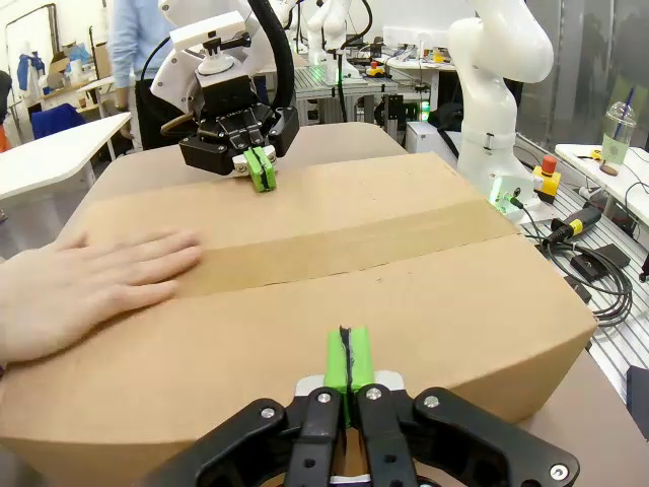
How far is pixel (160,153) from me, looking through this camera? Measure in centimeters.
70.9 centimeters

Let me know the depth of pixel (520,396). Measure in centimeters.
18.9 centimeters

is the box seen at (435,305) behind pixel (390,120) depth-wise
no

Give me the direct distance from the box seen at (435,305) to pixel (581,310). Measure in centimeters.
9.2 centimeters

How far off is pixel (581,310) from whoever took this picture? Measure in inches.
6.9 inches

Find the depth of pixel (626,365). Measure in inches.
15.5 inches

